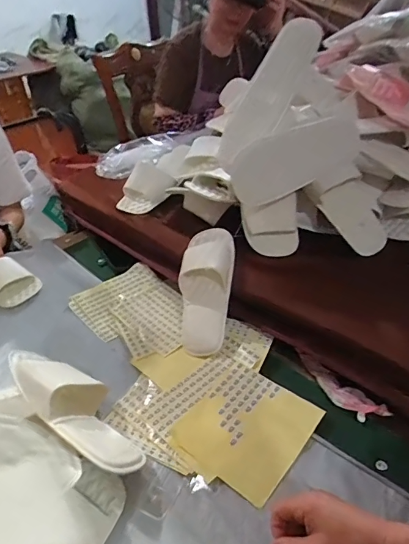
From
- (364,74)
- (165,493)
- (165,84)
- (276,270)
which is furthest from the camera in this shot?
(165,84)

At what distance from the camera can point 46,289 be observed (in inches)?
34.80

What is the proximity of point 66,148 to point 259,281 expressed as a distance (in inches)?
46.71

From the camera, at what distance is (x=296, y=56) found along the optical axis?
0.808 metres

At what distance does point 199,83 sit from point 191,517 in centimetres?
140.0

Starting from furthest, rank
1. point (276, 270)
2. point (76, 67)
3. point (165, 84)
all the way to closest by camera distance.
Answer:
1. point (76, 67)
2. point (165, 84)
3. point (276, 270)

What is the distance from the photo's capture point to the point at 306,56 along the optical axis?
0.803m

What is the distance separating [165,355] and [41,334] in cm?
23.3

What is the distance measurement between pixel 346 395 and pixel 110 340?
40.9cm

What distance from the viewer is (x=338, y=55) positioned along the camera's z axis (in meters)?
1.130

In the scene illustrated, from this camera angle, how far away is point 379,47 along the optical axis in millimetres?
1052

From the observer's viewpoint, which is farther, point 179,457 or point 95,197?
point 95,197

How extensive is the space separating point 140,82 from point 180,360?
1409 mm

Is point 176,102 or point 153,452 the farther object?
point 176,102

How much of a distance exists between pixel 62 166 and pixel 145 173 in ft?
2.021

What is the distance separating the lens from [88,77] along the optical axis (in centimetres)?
243.8

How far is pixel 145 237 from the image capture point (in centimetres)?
88.8

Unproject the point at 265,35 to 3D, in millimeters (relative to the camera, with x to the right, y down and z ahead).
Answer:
(186, -720, 1313)

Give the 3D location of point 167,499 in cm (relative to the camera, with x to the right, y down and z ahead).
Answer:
(-4.7, 28.9, 52.1)

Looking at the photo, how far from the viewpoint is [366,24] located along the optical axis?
3.322 feet

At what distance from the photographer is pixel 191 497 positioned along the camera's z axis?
52.1 cm

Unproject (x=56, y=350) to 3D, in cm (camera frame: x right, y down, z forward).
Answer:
(-25.9, 13.8, 73.1)

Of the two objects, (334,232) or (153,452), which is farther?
(334,232)
